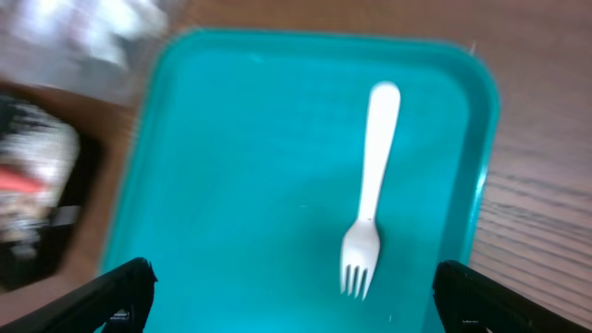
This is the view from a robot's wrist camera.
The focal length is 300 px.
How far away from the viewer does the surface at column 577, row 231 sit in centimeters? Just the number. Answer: 18.2
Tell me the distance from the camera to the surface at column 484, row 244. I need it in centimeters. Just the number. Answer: 19.8
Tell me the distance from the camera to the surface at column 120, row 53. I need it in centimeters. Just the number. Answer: 30.8
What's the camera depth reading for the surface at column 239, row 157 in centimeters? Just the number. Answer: 26.9
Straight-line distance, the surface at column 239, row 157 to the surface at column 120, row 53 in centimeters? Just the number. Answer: 17.4
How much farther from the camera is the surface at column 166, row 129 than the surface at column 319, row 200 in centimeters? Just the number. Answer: 6.4
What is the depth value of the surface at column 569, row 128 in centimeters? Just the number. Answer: 19.0
